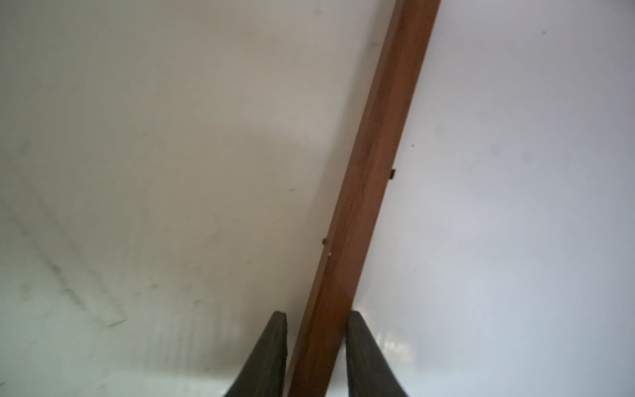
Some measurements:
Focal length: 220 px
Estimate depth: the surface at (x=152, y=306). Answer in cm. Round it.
Approximately 9 cm.
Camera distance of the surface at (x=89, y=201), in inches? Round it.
I'd say 4 in.
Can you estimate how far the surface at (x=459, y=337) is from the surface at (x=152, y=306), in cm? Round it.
About 14 cm apart.
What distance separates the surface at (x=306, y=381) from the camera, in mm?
Approximately 84 mm.
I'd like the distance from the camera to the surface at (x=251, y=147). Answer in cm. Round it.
It's about 10 cm away.
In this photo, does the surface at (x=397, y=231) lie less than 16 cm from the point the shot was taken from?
yes
